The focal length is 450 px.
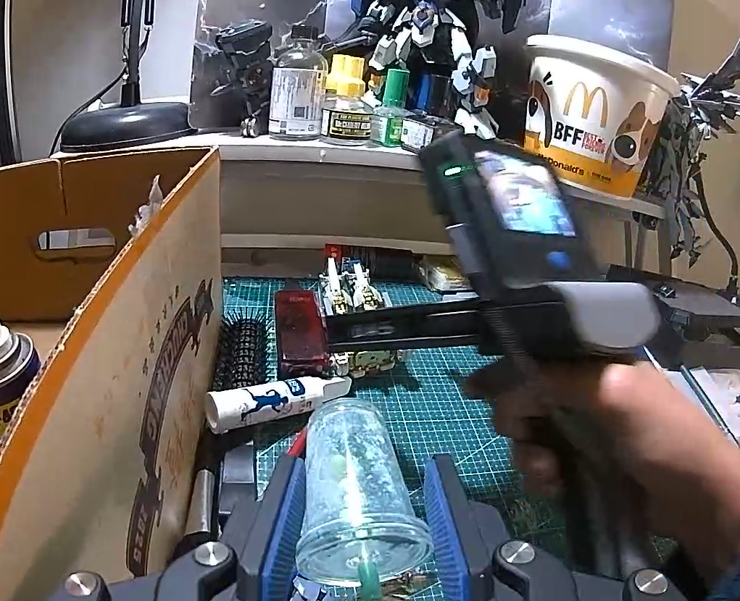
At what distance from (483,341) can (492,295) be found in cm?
2.2

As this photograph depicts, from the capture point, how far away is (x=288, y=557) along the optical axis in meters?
0.085

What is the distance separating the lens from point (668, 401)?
12.9cm

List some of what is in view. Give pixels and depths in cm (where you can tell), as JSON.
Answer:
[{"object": "green cutting mat", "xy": [441, 421], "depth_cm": 30.6}, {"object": "robot model", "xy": [427, 16], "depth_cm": 36.8}, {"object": "open cardboard box", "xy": [109, 402], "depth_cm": 12.1}, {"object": "clear plastic bottle", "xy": [358, 486]}, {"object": "paper bucket", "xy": [593, 117], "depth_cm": 36.3}, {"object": "white shelf", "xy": [311, 150], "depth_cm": 38.2}]

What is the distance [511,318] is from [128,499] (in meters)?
0.152

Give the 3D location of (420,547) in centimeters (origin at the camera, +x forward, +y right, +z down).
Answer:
(9.5, 1.2, 5.8)

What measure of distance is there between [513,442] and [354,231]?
1.187 ft

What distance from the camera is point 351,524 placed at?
0.302 feet

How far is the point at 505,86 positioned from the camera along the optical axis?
0.460 m

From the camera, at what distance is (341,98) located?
381 mm

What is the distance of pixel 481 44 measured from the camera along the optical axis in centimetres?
40.7

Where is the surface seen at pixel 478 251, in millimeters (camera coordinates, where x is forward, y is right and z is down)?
(177, 44, -20)

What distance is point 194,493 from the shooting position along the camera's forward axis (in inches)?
8.28

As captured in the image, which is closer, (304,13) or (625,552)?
(625,552)

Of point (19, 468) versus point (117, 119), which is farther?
point (117, 119)

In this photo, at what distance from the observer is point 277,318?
333 millimetres

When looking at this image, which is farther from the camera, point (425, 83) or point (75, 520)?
point (425, 83)

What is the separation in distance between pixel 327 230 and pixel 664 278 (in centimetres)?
44.9
